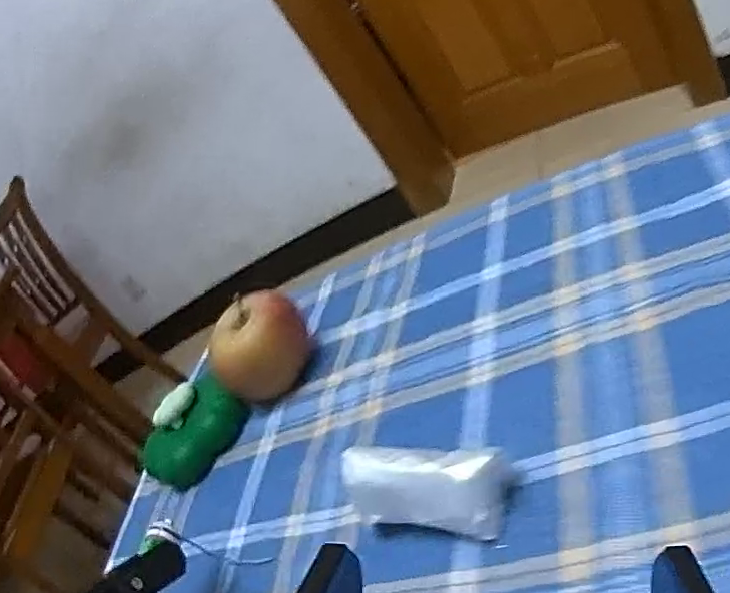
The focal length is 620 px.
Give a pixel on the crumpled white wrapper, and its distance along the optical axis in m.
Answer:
[427, 489], 0.229 m

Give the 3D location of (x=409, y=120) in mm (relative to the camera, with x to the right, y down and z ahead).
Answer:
(118, -549, 1883)

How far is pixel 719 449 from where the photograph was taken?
7.45 inches

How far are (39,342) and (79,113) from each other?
0.831 metres

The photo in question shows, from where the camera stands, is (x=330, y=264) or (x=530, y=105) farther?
(x=330, y=264)

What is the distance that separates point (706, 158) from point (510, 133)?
5.590ft

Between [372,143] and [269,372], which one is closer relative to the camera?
[269,372]

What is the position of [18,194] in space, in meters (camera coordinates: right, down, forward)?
(-1.108, -0.354, 1.722)

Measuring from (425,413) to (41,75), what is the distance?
2.065 metres

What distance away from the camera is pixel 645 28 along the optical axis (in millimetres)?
1581

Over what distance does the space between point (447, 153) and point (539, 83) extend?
400 millimetres

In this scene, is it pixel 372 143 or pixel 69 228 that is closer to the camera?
pixel 372 143

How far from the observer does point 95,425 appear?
1643 mm

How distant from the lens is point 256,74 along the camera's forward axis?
1.718 meters

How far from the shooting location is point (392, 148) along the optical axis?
1811mm

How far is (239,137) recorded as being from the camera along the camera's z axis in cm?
185.6

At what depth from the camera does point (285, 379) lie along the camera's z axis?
396mm

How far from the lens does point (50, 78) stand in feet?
5.919
